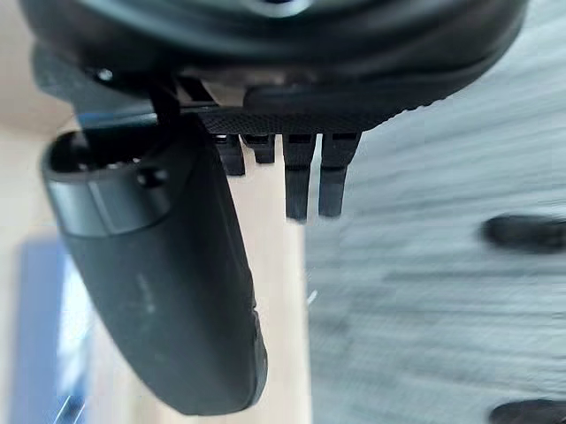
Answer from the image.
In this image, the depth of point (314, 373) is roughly 67.6 cm.
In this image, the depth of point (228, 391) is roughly 8.8 cm.
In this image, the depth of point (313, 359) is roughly 68.1 cm.
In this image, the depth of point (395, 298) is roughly 58.7 cm.
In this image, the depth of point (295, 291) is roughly 69.2 cm.
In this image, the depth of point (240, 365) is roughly 8.6 cm.
